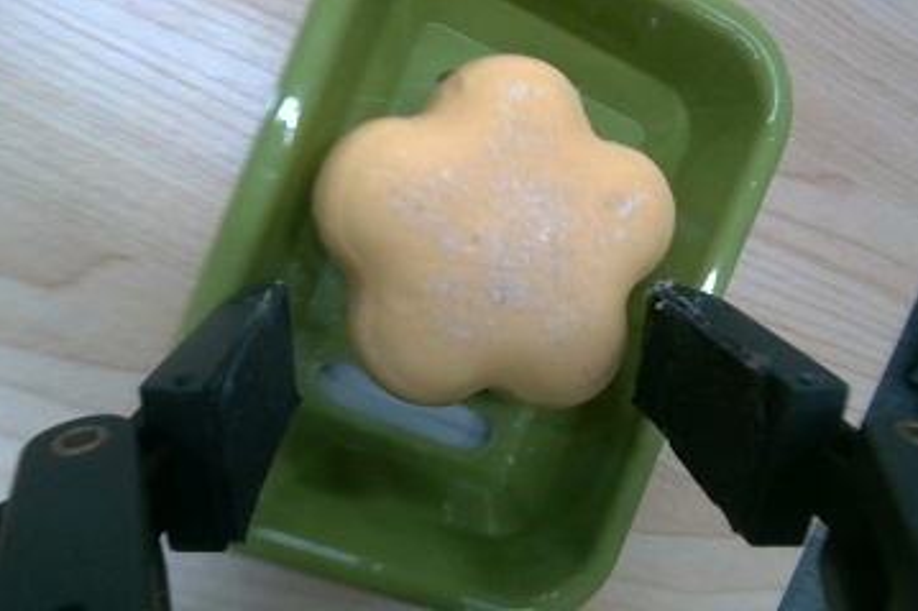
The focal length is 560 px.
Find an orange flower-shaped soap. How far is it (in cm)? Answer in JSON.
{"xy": [494, 218], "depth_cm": 7.4}
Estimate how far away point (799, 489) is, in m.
0.064
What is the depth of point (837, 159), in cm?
15.1
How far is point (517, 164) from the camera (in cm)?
7.4
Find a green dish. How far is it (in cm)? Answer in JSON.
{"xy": [459, 527], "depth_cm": 11.9}
